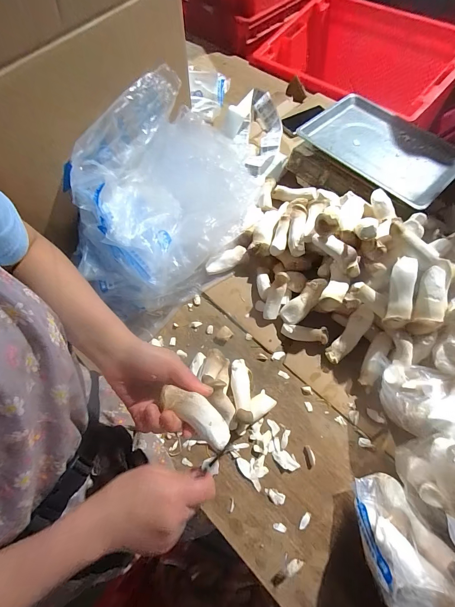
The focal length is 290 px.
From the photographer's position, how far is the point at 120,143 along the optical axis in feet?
1.633

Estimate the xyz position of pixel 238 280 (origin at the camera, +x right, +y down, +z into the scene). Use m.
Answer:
(0.024, -0.050, 0.625)

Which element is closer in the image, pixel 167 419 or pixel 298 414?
pixel 167 419

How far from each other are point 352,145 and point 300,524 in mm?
784

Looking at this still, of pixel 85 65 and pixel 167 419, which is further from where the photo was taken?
pixel 85 65

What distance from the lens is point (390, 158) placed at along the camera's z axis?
67.6cm

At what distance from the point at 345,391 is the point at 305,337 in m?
0.120

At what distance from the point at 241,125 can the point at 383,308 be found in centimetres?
63.5

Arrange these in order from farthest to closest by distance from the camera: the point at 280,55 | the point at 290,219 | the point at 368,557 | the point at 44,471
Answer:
the point at 280,55 → the point at 290,219 → the point at 368,557 → the point at 44,471

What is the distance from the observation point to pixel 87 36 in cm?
41.1

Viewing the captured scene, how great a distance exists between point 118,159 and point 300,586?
71.4 cm

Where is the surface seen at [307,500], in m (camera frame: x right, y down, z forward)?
(0.126, 0.309, 0.454)

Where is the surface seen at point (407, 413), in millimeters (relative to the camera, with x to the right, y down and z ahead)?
(264, 160, 424)

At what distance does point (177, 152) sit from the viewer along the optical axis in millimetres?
489

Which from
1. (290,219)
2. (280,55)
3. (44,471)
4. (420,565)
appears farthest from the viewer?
(280,55)

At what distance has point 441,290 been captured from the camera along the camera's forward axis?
0.463 meters

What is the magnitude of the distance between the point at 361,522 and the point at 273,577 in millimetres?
146

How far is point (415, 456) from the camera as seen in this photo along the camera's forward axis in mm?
412

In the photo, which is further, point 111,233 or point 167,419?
point 111,233

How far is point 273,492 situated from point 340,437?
14.5 cm

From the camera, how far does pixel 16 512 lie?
10.33 inches

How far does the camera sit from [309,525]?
44.0 centimetres

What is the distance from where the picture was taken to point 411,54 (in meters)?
1.114
